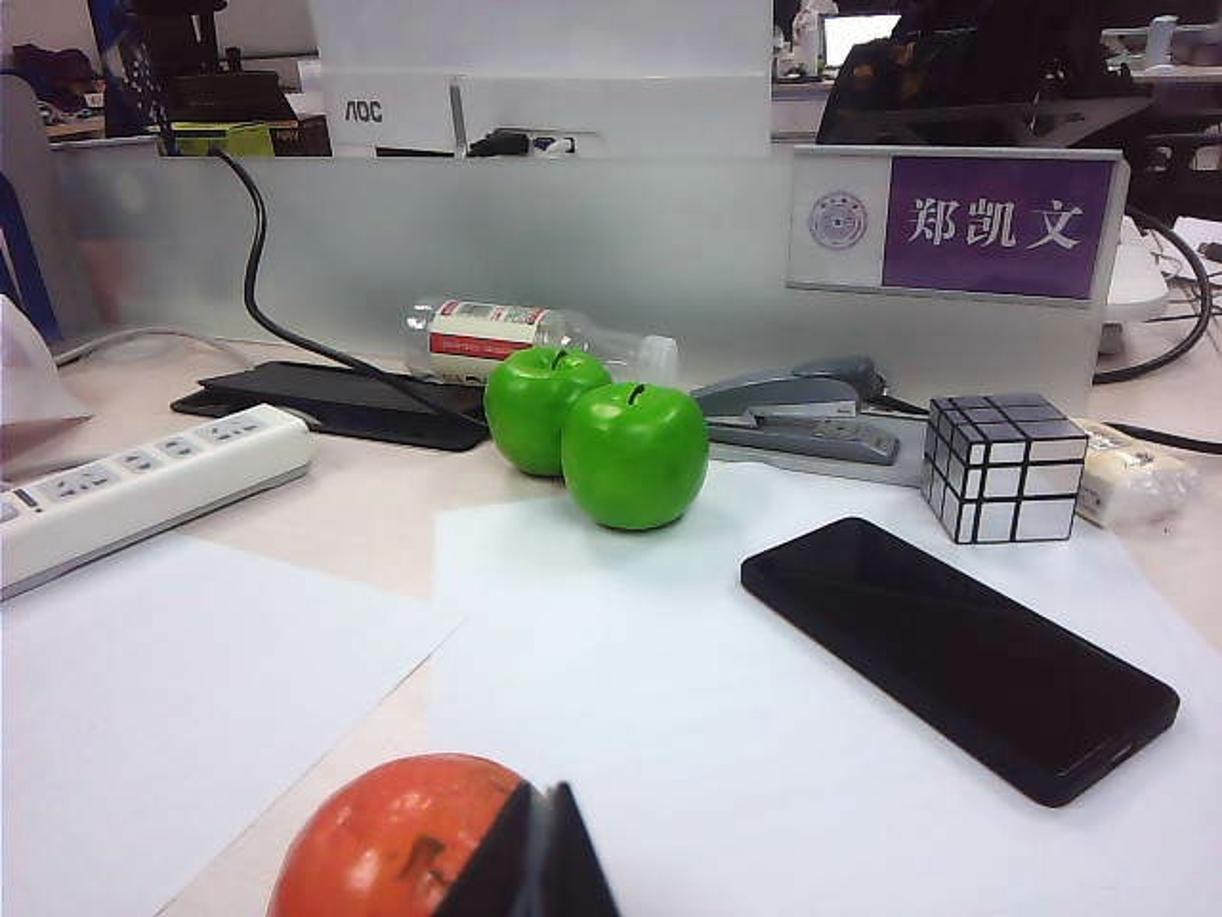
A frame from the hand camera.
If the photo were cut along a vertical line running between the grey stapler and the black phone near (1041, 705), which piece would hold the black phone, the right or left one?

right

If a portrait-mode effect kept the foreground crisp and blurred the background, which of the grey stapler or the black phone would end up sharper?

the black phone

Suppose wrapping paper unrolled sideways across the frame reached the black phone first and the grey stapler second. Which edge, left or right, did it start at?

right

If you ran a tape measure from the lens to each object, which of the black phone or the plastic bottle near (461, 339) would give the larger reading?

the plastic bottle

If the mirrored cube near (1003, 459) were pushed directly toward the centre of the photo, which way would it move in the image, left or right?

left

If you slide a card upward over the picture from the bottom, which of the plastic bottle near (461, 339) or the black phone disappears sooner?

the black phone

